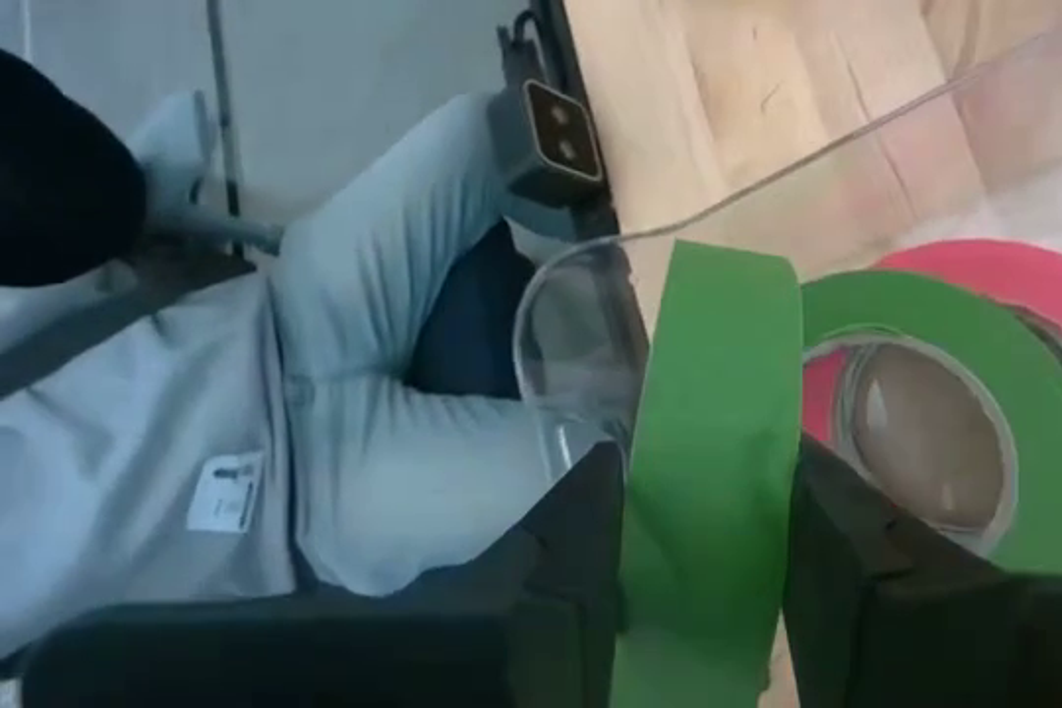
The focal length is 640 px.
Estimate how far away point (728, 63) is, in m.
0.29
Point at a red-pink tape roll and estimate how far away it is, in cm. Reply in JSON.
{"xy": [1019, 274], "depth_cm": 19.5}
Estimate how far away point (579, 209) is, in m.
0.32
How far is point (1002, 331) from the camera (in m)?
0.16
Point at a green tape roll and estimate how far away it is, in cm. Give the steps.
Pixel: (718, 406)
Endpoints: (630, 472), (789, 489)
Apparent span = √((789 - 630)² + (489 - 472)²) = 160 px
Real span ≈ 2.3 cm
Distance = focal length × real span / apparent span = 640 × 2.3 / 160 = 9.2 cm
